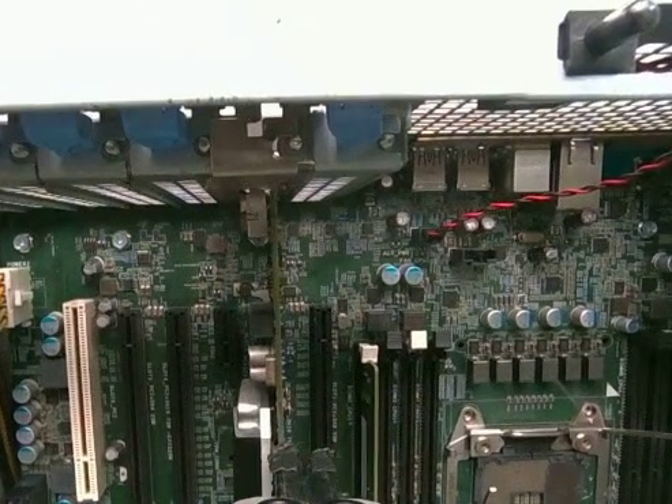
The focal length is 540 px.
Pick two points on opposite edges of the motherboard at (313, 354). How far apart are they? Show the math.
Actual size ≈ 27.8 cm
Edges: (11, 345), (630, 365)
Size in the image = sqrt((630 - 11)^2 + (365 - 345)^2) = 619 px
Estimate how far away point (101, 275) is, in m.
0.231
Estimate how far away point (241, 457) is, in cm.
16.9
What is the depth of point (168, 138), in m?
0.111
